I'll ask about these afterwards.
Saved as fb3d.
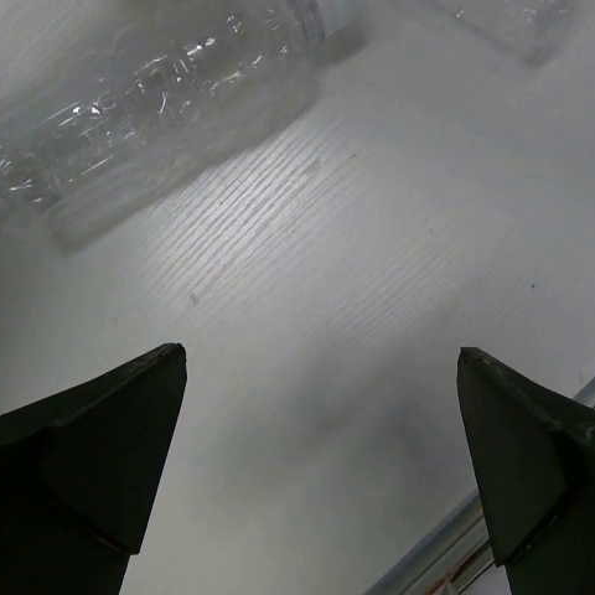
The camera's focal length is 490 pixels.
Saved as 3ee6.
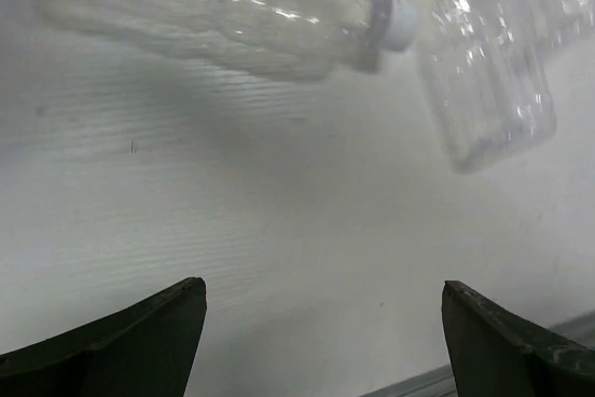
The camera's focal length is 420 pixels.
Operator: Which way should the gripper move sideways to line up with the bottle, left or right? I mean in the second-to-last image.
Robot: left
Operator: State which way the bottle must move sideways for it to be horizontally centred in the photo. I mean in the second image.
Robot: left
